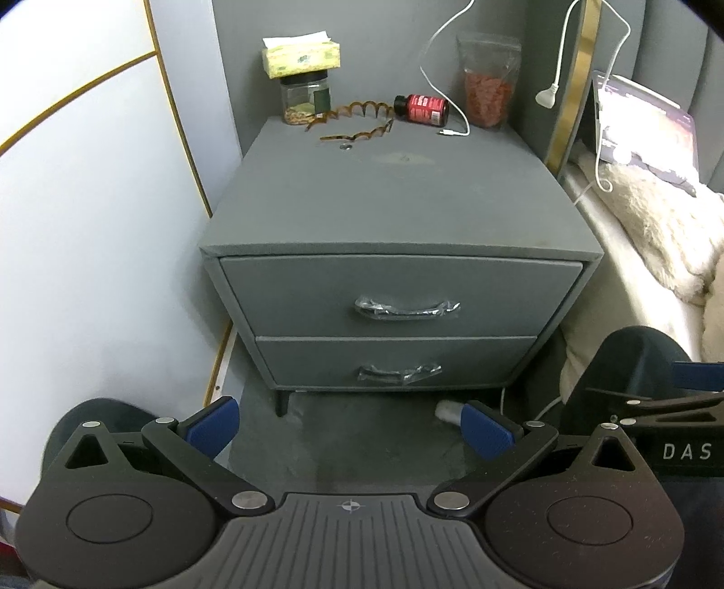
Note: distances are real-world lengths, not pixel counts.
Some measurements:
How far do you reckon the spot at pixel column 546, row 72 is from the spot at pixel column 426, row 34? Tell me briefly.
Close to 24.6 cm.

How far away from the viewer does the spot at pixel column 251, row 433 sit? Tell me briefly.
Estimated at 75.9 cm.

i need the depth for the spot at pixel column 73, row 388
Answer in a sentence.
The camera is 30.1 cm from the spot at pixel column 73, row 388.

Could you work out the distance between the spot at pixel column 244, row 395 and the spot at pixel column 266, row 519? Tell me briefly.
My estimate is 81.4 cm.

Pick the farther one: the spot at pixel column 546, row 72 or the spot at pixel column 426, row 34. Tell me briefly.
The spot at pixel column 426, row 34 sits farther back.

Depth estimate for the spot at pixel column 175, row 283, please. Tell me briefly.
Roughly 53.9 cm.

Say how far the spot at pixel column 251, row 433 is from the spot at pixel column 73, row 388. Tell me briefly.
I'd say 50.3 cm.

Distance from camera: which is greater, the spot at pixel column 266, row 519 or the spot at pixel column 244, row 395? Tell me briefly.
It's the spot at pixel column 244, row 395.

